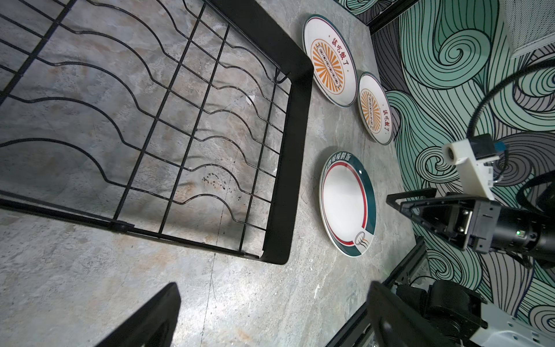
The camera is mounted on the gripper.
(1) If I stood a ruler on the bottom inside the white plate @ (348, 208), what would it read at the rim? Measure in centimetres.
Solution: 1.8 centimeters
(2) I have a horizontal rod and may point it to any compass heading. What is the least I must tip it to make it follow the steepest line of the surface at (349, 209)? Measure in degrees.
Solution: 2 deg
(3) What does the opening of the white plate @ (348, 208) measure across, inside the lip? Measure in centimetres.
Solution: 18.5 centimeters
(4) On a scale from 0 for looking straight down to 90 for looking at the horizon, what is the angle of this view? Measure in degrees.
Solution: 41 deg
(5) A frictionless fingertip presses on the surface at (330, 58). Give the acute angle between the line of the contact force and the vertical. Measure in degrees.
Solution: 2 deg
